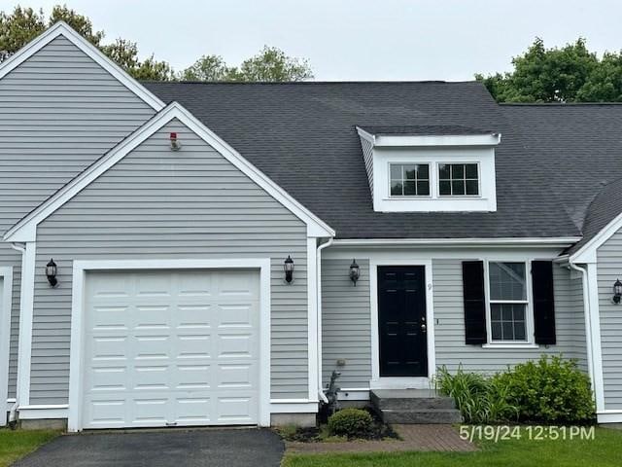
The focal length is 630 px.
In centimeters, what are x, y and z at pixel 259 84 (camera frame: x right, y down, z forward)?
(-131, -375, 1578)

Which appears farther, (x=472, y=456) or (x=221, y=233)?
(x=221, y=233)

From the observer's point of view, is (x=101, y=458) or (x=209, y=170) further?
(x=209, y=170)

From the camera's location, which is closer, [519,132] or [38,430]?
[38,430]

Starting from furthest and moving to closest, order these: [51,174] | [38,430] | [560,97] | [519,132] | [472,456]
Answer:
[560,97] → [519,132] → [51,174] → [38,430] → [472,456]

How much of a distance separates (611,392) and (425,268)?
139 inches

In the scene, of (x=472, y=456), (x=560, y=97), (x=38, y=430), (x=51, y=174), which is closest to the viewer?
(x=472, y=456)

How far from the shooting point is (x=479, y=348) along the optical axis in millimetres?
10797

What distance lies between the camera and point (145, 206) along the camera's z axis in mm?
9453

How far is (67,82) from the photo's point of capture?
1105 centimetres

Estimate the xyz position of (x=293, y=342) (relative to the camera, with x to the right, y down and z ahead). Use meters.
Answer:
(-0.25, 1.63, 9.38)

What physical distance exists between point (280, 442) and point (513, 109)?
10922 millimetres

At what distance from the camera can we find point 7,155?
1073 centimetres

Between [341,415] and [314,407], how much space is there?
22.1 inches

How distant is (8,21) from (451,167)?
23314 millimetres

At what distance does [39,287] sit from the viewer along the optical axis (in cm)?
923

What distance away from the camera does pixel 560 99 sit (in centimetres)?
3003

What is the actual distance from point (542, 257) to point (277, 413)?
5380 millimetres

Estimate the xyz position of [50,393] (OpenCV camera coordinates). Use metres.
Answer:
(-3.77, 2.31, 9.07)

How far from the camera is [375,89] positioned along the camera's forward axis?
15.8 meters

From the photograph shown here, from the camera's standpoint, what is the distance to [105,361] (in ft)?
30.6

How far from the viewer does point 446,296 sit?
35.9 ft

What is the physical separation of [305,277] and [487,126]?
6.75 meters
